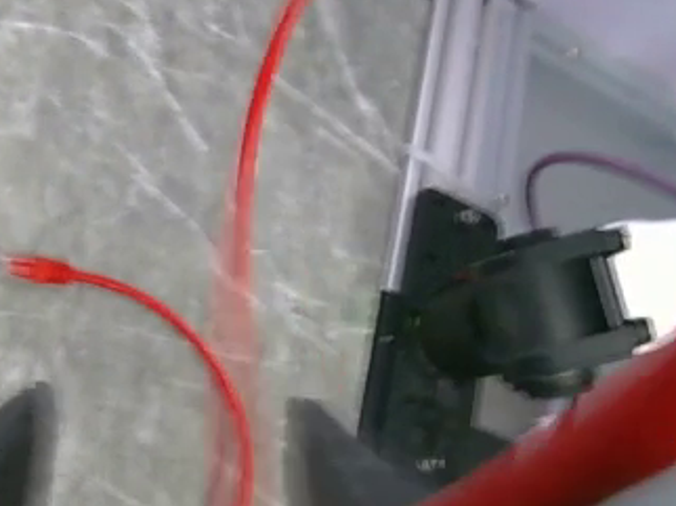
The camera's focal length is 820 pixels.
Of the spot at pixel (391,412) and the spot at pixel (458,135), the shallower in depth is the spot at pixel (391,412).
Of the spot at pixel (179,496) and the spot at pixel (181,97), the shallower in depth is the spot at pixel (179,496).
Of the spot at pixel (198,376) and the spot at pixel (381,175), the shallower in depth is the spot at pixel (198,376).
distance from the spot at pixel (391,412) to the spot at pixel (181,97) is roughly 23.5 cm
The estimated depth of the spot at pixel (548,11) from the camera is 69.8 cm.
